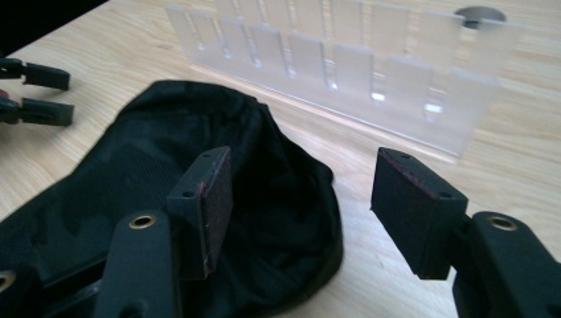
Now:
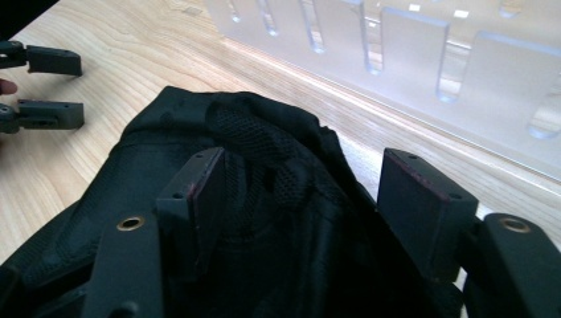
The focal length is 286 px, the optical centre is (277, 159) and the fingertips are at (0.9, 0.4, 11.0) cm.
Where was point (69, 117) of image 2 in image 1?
[62, 115]
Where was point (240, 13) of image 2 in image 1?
[205, 45]
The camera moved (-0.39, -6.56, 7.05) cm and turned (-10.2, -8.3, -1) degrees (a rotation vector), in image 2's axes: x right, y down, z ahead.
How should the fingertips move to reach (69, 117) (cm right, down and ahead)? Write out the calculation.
Match in image 1: (62, 115)
Lens distortion: small
With the camera's turn undone = (62, 115) rotated by (10.2, 8.3, 1) degrees = (115, 64)
Shift in y = 64 - 117 = -53 px
Pixels from centre = 64 - 159 = -95 px
Depth = (focal length · move down - pixels from centre · move ahead) / shift = (286 · (-6.56) - (-95) · 7.05) / (-53) = (-1876.16 - (-669.75)) / (-53) = -1206.41 / (-53) = 22.8 cm
Right of the camera = (x - centre x) · depth / focal length = (69 - 277) · 22.8 / 286 = -16.6 cm
Down from the camera = (y - centre y) · depth / focal length = (117 - 159) · 22.8 / 286 = -3.3 cm
From the fingertips = (right, down, depth) - fingertips = (-16.6, -3.3, 22.8) - (0.9, 0.4, 11.0) = (-17.5, -3.7, 11.8) cm
If I closed now, would that point be between the fingertips? no
